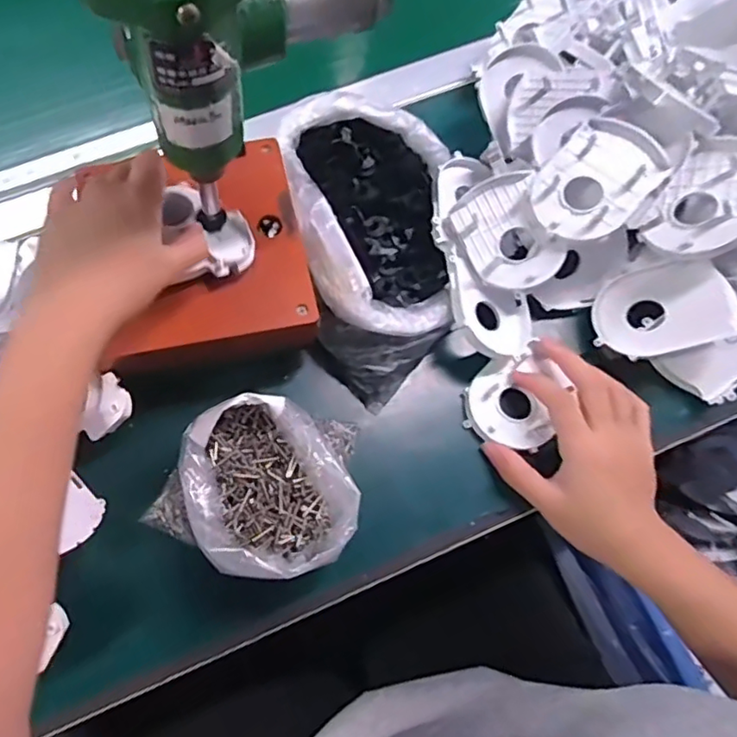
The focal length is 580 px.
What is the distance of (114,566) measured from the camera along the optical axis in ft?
1.207

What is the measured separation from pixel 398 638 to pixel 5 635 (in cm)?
40.6

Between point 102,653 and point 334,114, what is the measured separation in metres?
0.416

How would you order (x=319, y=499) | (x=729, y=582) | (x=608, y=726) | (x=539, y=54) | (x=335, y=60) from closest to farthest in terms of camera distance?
(x=608, y=726)
(x=319, y=499)
(x=729, y=582)
(x=539, y=54)
(x=335, y=60)

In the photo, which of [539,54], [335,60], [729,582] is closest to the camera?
[729,582]

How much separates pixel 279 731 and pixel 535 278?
455 mm

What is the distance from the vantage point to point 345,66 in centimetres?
108.4

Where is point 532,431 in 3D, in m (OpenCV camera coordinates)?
(0.107, 0.042, 0.432)

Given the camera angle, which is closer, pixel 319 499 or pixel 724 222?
pixel 319 499

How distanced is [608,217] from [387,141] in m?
0.177

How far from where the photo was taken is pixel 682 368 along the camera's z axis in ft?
1.530

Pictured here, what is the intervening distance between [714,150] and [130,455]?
1.481 feet

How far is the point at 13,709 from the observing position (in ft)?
0.745

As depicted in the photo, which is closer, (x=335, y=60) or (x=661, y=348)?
(x=661, y=348)

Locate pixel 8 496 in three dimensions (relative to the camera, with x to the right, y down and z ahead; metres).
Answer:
(-0.170, 0.060, 0.247)

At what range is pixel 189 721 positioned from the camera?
512 mm

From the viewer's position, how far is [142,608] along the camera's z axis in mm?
371

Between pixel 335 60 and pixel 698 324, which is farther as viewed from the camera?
pixel 335 60

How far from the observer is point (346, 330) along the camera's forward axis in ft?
1.334

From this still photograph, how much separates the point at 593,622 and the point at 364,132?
496 mm

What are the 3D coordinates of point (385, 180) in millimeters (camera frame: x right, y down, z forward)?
(9, -156, 478)

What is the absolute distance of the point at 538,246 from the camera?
1.436 feet

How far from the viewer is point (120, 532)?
1.237 ft
